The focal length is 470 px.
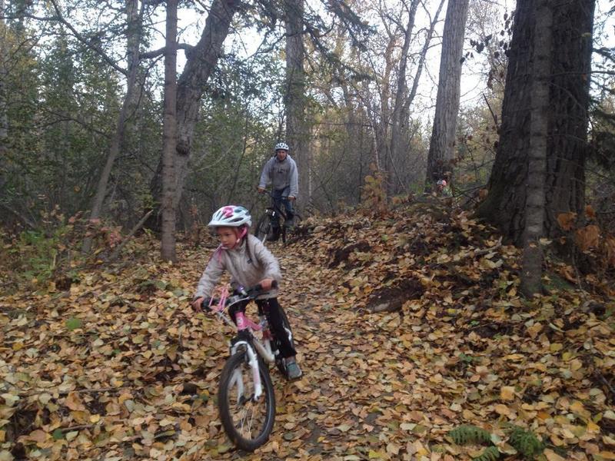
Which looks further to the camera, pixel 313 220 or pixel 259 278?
pixel 313 220

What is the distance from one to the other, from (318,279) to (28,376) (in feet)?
15.8

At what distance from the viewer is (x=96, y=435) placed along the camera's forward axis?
414 cm

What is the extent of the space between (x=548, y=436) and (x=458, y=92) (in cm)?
1002

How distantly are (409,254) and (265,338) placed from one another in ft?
11.4

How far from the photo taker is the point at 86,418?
431cm

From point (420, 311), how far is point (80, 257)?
5425 millimetres

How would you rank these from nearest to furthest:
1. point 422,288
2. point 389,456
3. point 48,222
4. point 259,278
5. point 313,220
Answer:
point 389,456 < point 259,278 < point 422,288 < point 48,222 < point 313,220

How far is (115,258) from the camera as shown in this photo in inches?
310

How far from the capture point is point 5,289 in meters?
6.77

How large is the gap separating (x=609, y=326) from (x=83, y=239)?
24.9ft

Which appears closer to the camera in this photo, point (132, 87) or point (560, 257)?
point (560, 257)

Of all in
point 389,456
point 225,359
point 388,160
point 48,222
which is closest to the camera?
point 389,456

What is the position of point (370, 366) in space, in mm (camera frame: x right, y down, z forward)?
(688, 1499, 5207)

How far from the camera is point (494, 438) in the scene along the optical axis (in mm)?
3631

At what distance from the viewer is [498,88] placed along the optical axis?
21.6 m

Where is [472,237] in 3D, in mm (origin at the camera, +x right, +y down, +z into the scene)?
(2405, 95, 6910)

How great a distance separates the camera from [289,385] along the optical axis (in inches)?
192

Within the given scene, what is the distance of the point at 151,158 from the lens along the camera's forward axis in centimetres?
1180

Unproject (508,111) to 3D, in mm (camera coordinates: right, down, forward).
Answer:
(2890, -1708, 6812)

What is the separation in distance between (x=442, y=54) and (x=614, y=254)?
8.28 meters

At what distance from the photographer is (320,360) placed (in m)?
5.46

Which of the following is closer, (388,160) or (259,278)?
(259,278)
